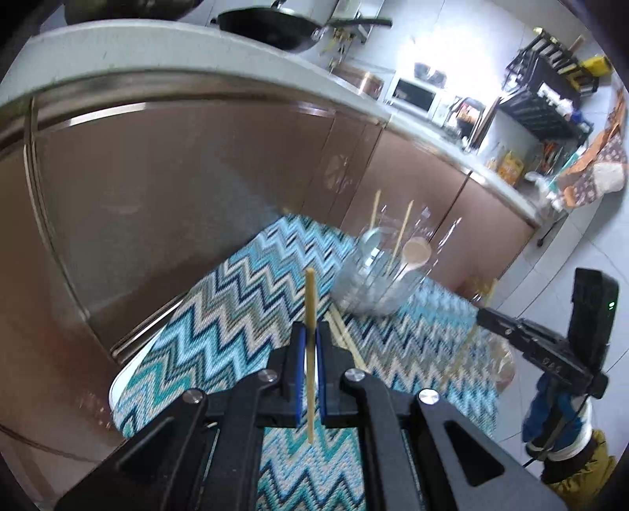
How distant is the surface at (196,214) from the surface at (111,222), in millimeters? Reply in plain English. The distance separating the surface at (111,222) and the surface at (196,214) is roughly 130 mm.
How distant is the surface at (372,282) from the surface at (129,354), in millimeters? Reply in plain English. The distance separating the surface at (129,354) and the surface at (372,282) is roughly 391 mm.
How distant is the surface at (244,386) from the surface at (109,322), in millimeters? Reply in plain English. The distance separating the surface at (109,322) and the surface at (244,386) is roughly 291 mm.
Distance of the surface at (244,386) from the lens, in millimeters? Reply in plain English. The distance from the camera to the surface at (244,386) is 69 mm.
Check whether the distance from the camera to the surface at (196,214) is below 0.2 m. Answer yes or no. no
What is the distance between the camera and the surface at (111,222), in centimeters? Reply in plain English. Measured from the camera, the surface at (111,222) is 17.8 cm away.
